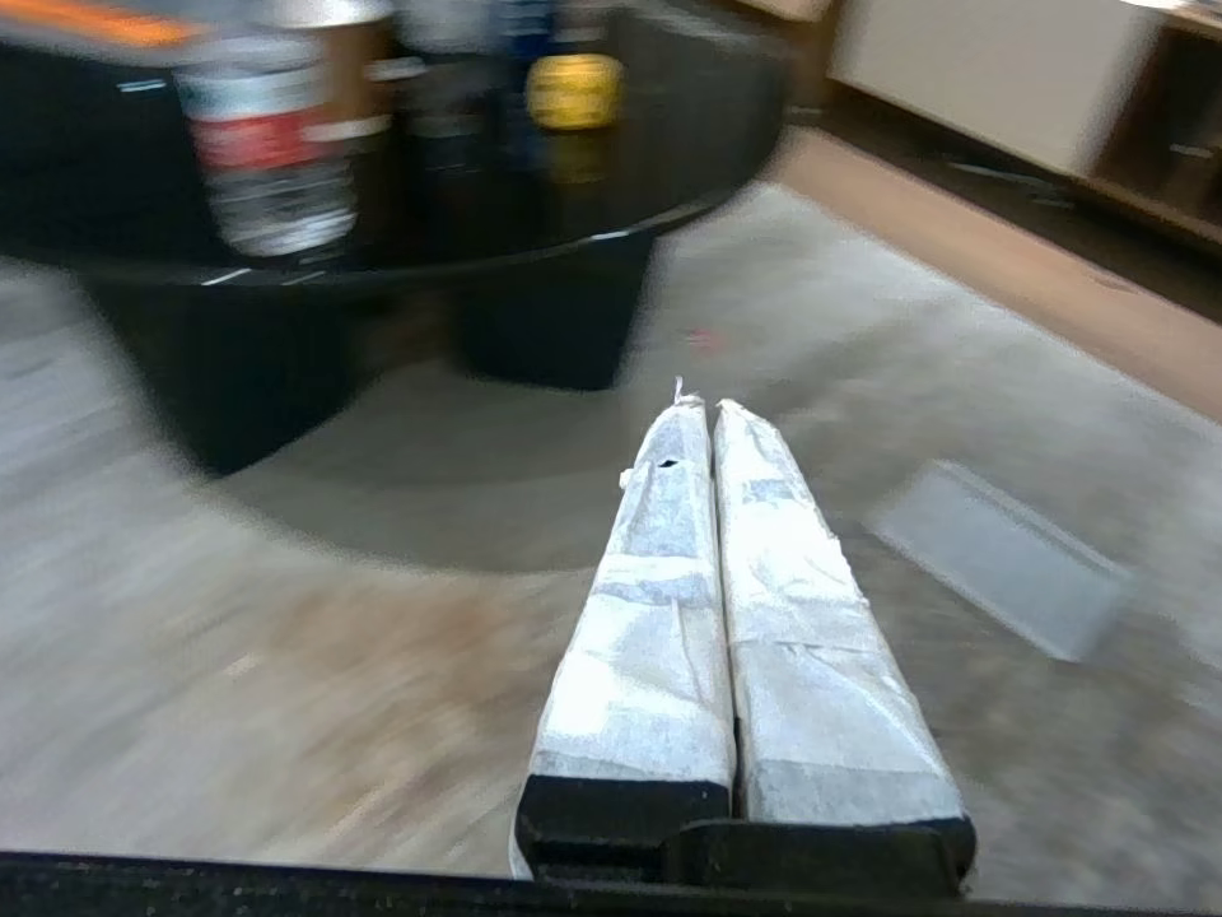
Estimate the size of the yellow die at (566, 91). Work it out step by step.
True size ≈ 8.0 cm
Edge pixels: (527, 91), (618, 91)
Size in pixels = 618 − 527 = 91 px
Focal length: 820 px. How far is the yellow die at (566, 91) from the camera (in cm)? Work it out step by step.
Depth = focal length × true size ÷ size in pixels = 820 × 8.0 ÷ 91 = 72.1 cm
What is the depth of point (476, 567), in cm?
91.4
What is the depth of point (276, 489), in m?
0.97
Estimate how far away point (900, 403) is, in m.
1.19
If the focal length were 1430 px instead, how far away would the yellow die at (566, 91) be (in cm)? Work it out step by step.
Depth = focal length × true size ÷ size in pixels = 1430 × 8.0 ÷ 91 = 125.7 cm
